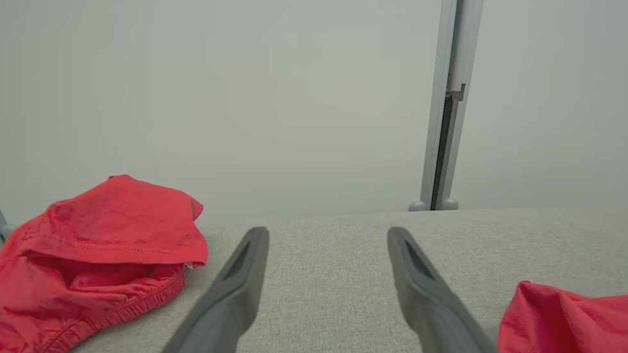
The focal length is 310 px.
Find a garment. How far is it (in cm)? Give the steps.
Position in the image: (86, 269)
Edge pixels: (36, 217), (96, 330)
Apparent span = √((96 - 36)² + (330 - 217)²) = 128 px
Actual span ≈ 9.8 cm
Depth = focal length · actual span / apparent span = 310 · 9.8 / 128 = 23.7 cm
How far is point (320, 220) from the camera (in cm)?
42.6
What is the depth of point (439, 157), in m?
0.744
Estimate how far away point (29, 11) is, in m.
0.528
